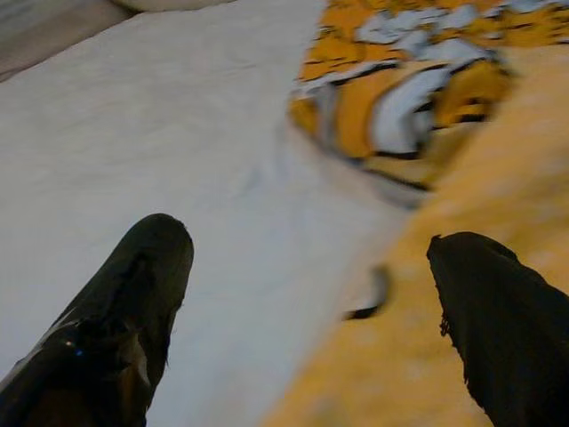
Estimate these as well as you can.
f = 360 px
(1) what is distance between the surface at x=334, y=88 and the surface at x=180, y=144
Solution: 8.5 inches
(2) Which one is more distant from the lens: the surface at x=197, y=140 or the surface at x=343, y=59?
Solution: the surface at x=343, y=59
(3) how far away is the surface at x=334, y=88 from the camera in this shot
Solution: 14.2 inches
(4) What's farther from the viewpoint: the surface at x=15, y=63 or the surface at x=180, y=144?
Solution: the surface at x=15, y=63
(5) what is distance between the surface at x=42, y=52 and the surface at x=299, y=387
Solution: 43.5 inches
